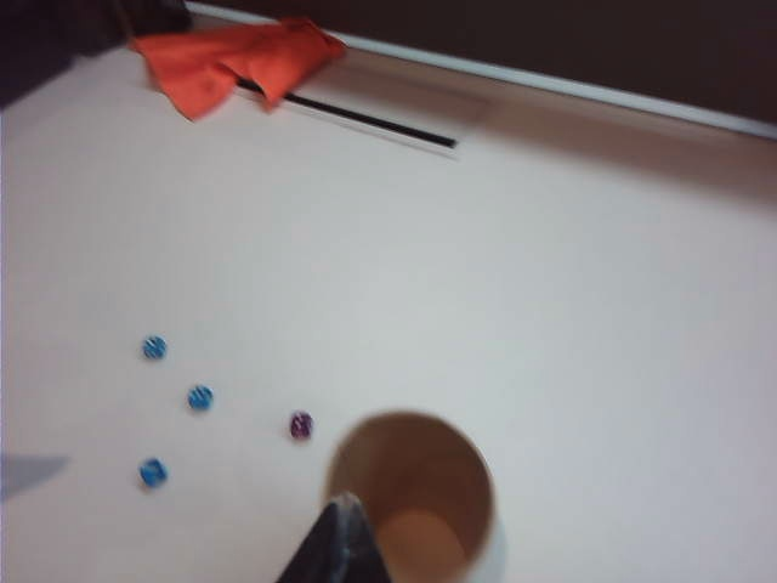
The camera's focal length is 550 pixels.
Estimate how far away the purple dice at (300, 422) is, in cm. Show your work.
Physical span: about 2.0 cm
Opposite edges: (300, 411), (300, 441)
Span in the image = 441 - 411 = 30 px
Depth = focal length * physical span / span in the image = 550 * 2.0 / 30 = 36.7 cm
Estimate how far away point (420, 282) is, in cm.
43.4
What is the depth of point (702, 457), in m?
0.327
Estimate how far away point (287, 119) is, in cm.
60.7
